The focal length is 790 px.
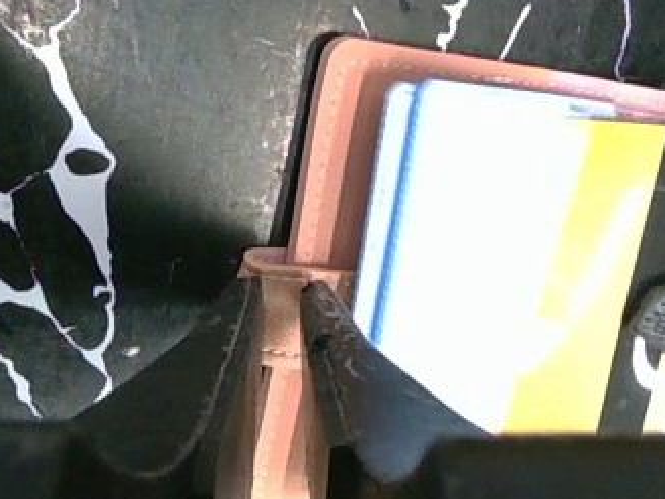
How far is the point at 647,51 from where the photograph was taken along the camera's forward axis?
192 millimetres

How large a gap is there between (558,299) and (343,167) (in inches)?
2.60

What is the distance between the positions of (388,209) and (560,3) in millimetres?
62

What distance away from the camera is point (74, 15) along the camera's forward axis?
118 mm

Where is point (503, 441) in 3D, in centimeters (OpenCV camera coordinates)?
(0.9, 1.0, 4.2)

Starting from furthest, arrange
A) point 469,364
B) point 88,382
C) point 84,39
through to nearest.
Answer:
1. point 469,364
2. point 88,382
3. point 84,39

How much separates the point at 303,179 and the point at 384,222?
18 millimetres

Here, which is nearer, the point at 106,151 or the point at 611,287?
the point at 106,151

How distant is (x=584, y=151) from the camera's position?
173 millimetres

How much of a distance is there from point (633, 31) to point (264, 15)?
98mm

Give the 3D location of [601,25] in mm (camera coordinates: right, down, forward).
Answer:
(61, -51, 180)

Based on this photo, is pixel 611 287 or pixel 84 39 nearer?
pixel 84 39

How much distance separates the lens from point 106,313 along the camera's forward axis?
0.458 feet

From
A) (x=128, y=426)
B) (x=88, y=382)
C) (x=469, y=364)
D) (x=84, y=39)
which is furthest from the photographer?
(x=469, y=364)

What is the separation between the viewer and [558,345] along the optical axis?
19.2cm

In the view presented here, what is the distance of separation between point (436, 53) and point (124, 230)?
7.0 centimetres

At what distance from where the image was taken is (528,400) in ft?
0.64

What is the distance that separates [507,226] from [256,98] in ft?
0.20

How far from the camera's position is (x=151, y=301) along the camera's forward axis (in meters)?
0.14

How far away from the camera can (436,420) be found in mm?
85

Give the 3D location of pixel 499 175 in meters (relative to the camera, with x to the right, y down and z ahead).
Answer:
(0.034, -0.015, 0.161)

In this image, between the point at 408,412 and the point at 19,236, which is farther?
the point at 19,236

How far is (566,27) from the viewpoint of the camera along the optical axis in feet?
0.57
